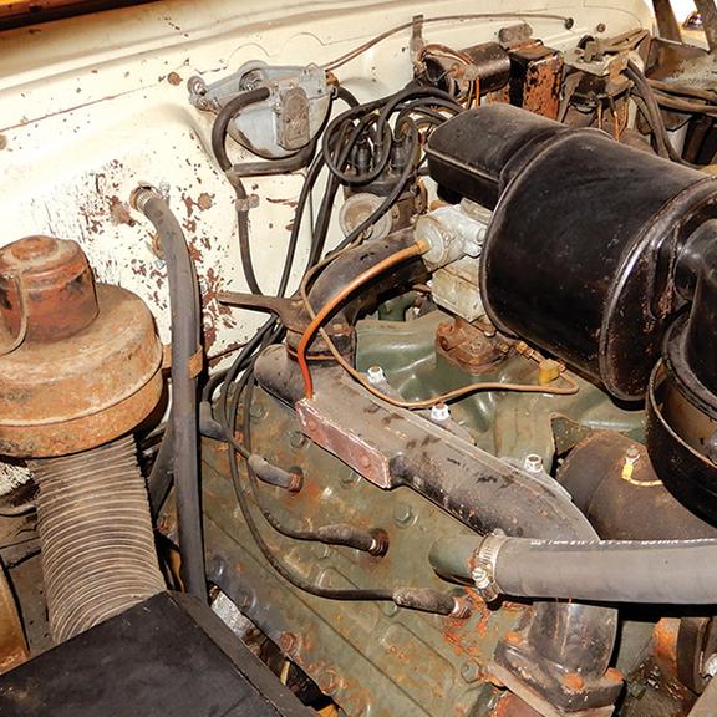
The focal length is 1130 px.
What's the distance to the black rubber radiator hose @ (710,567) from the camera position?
685 millimetres

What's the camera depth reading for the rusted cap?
902 millimetres

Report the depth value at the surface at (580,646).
847 millimetres

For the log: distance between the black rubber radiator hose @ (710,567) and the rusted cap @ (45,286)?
557 millimetres

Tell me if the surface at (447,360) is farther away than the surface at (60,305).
yes

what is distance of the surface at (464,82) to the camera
1172 millimetres

